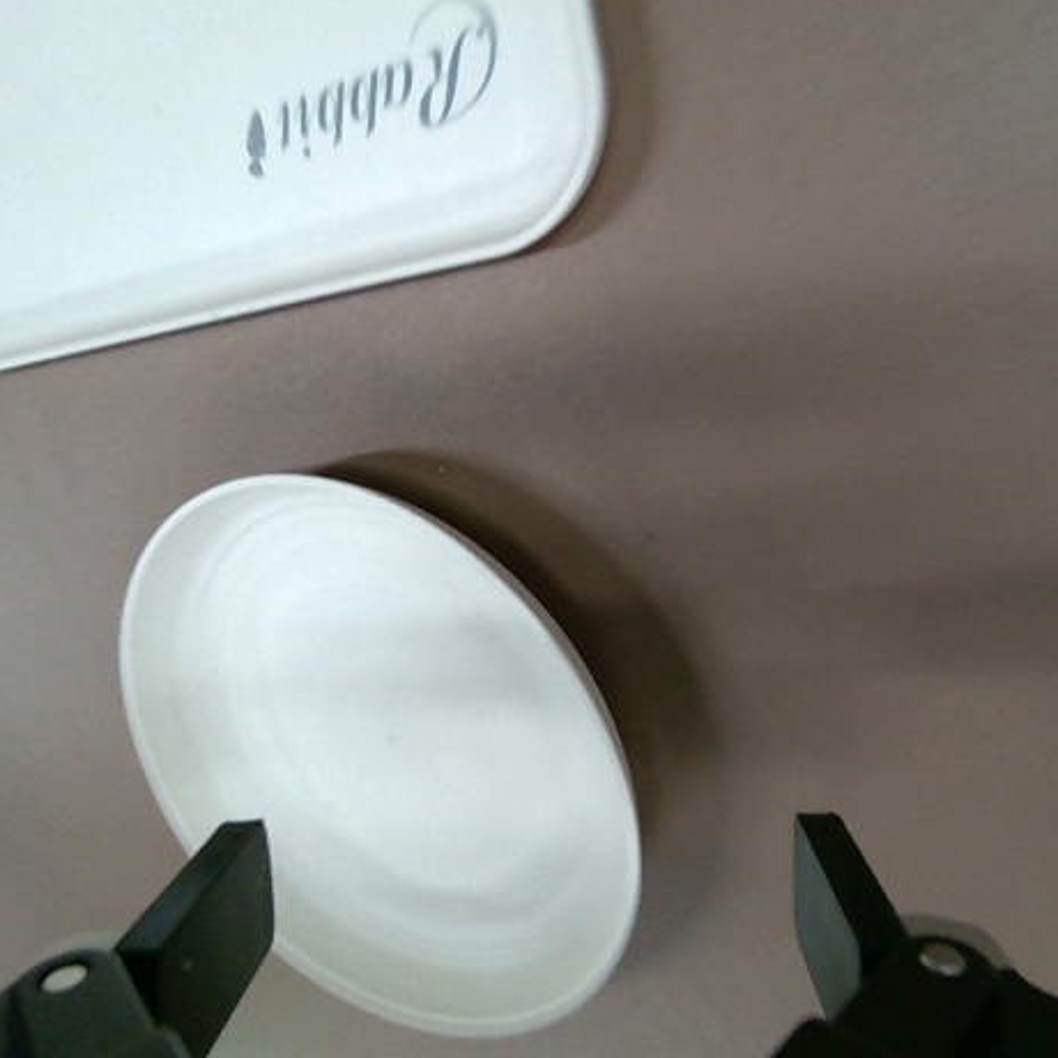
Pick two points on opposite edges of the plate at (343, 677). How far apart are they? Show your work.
Real size ≈ 19.2 cm
Edge pixels: (175, 516), (597, 990)
Size in pixels = √((597 - 175)² + (990 - 516)²) = 635 px
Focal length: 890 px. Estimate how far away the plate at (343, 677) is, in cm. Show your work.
Distance = focal length · real size / size in pixels = 890 · 19.2 / 635 = 26.9 cm
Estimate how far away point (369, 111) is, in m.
0.230
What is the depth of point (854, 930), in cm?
11.4
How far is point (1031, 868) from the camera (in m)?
0.220
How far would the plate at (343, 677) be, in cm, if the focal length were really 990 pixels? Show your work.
Distance = focal length · real size / size in pixels = 990 · 19.2 / 635 = 29.9 cm
